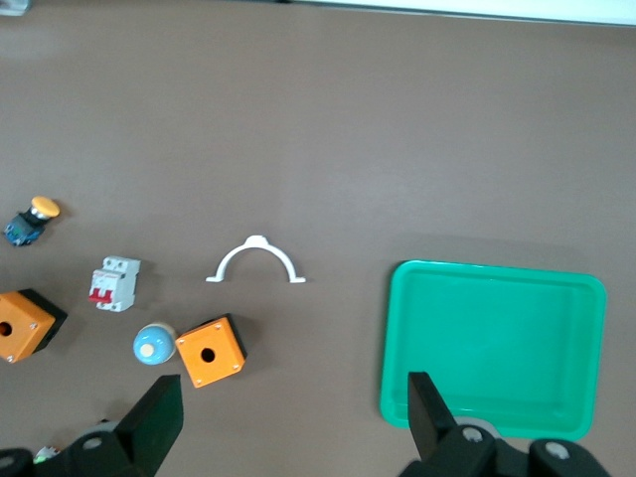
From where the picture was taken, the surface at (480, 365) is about 61.8 cm away.
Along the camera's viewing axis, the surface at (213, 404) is 62.2 cm out.
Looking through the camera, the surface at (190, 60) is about 60.0 cm away.
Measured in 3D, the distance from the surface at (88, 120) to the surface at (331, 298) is 47.7 cm.
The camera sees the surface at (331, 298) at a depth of 61.5 cm.
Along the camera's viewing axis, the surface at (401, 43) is 59.8 cm out.
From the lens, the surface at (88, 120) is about 60.4 cm away.
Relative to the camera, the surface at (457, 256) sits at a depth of 61.2 cm.
